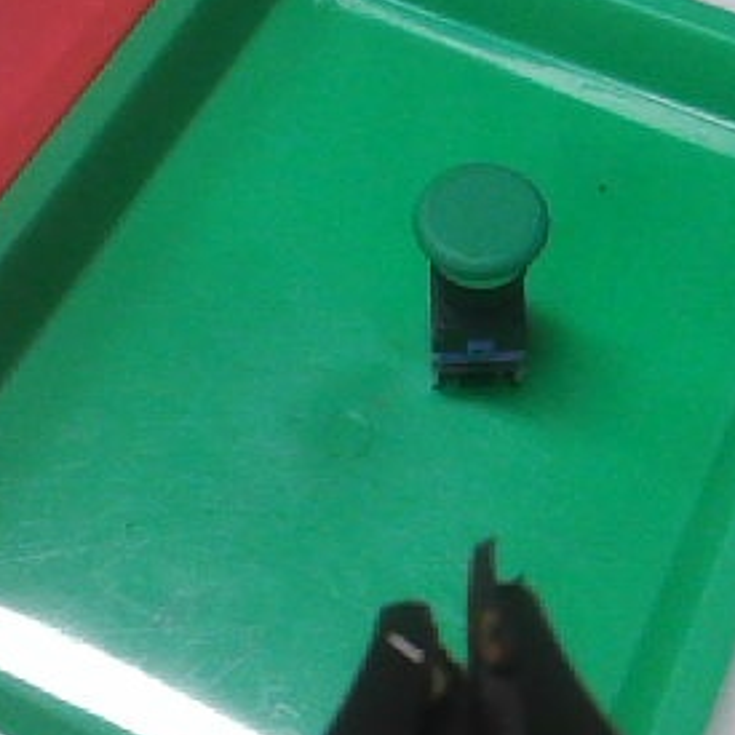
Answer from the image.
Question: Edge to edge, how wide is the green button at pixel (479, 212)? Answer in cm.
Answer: Something like 3.7 cm.

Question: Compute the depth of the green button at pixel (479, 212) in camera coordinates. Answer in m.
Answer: 0.366 m from the camera.

